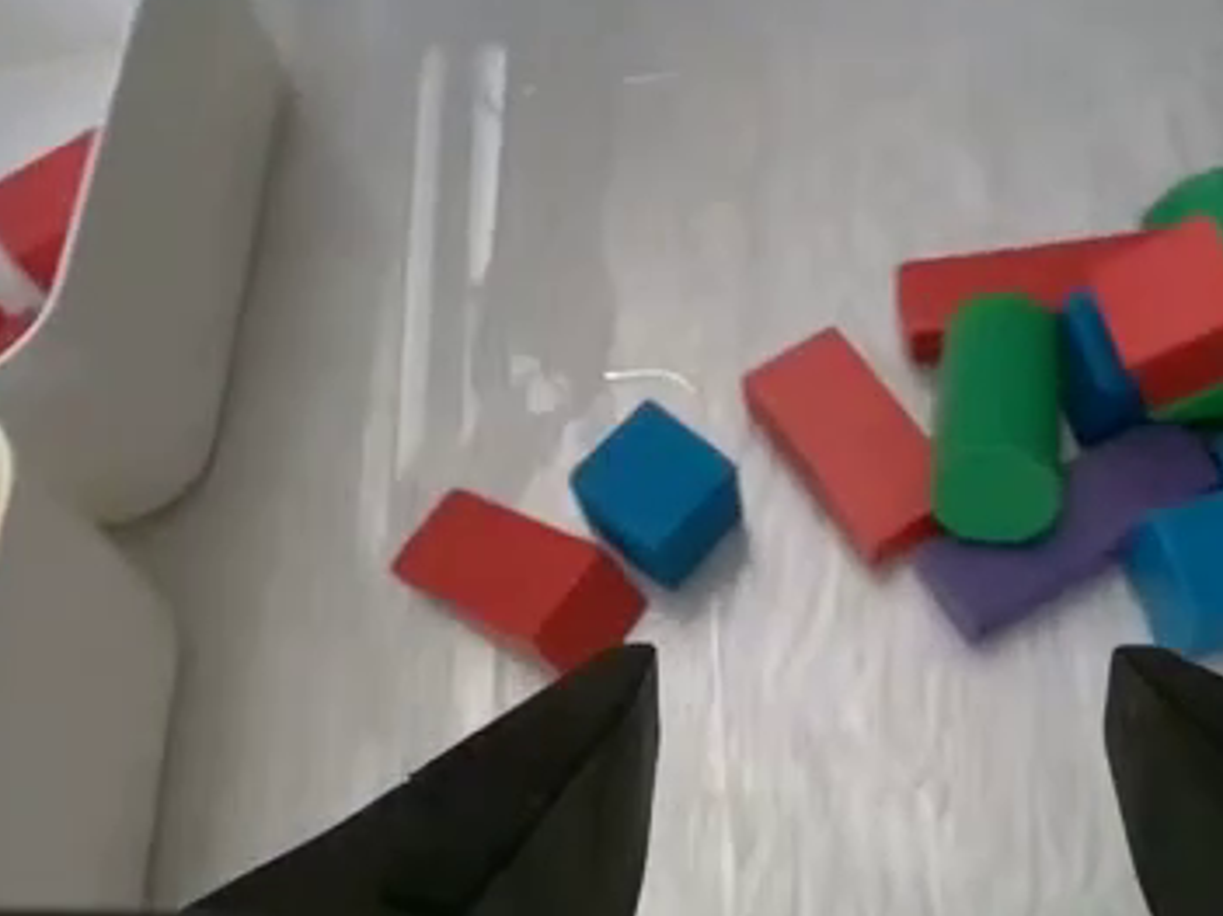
> Any idea how wide the blue cube block near [653, 478] is?
Roughly 37 mm
> How wide should I open the fingers to get around the red block near [531, 579]?
Roughly 29 mm
> Estimate how far the red block near [531, 579] lies from the blue cube block near [653, 478] in the physical scene.
Roughly 38 mm
